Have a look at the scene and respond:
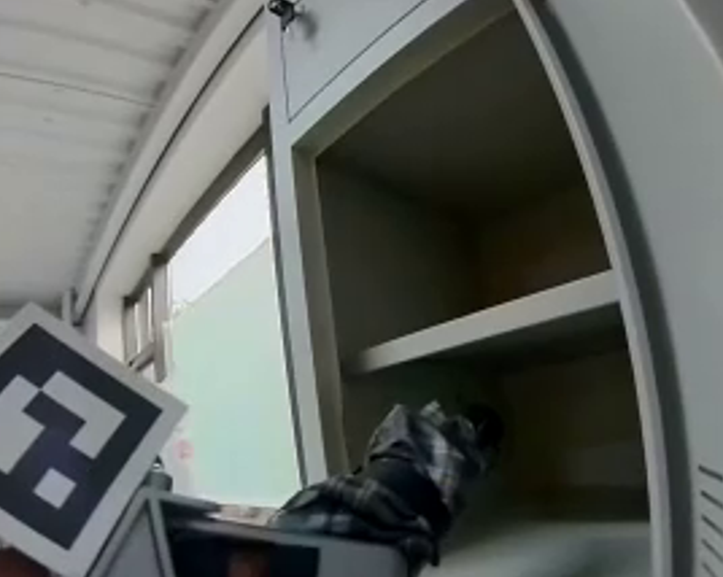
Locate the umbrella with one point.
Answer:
[400, 470]

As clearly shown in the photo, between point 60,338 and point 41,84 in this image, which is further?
point 41,84

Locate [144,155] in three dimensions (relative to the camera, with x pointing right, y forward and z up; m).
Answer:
(-1.207, 2.202, 0.804)

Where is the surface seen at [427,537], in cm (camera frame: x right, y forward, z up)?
(3.4, 17.2, -12.0)

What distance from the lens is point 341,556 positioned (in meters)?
0.136

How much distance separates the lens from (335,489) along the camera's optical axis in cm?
17.2

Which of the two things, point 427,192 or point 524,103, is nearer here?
point 524,103

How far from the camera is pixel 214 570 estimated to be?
11.0cm

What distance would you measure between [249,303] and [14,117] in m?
1.713

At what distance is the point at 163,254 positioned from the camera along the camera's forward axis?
3077mm

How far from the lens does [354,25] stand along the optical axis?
376 millimetres

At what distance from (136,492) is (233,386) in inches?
82.88

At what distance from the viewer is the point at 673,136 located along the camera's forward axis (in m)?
0.142

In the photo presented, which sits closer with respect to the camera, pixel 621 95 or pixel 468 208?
pixel 621 95

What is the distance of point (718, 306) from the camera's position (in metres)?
0.125

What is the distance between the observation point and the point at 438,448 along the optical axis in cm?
20.6

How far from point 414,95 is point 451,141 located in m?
0.100
